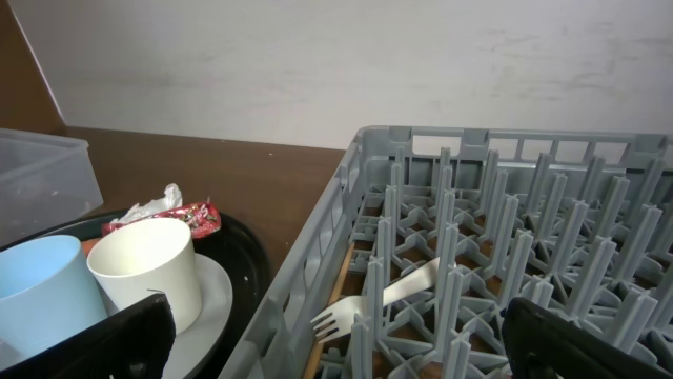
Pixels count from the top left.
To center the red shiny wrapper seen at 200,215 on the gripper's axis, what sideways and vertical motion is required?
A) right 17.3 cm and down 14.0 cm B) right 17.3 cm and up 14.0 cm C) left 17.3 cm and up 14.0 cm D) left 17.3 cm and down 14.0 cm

D

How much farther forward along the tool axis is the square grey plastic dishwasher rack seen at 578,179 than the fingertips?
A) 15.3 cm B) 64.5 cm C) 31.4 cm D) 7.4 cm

C

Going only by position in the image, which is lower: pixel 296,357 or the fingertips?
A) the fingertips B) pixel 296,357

B

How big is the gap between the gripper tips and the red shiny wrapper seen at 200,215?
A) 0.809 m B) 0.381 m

B

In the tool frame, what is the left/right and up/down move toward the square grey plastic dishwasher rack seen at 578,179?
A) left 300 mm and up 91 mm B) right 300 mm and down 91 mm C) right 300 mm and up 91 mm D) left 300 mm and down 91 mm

B

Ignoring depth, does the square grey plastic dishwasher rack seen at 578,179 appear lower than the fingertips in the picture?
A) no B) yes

A

